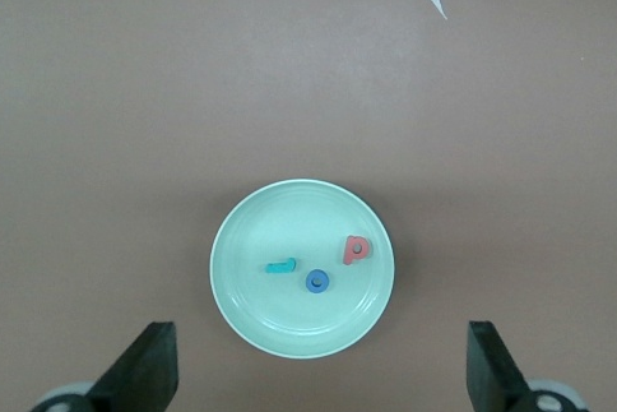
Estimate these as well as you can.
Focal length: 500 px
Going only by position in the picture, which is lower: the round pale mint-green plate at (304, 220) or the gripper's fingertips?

In the picture, the gripper's fingertips appear lower than the round pale mint-green plate at (304, 220).

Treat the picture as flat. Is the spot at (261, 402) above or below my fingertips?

The spot at (261, 402) appears below the fingertips in the picture.

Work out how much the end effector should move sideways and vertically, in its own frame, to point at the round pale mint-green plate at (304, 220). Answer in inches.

Move 1.8 in to the left and 2.1 in down.

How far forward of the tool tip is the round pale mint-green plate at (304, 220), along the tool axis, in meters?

Approx. 0.383 m.

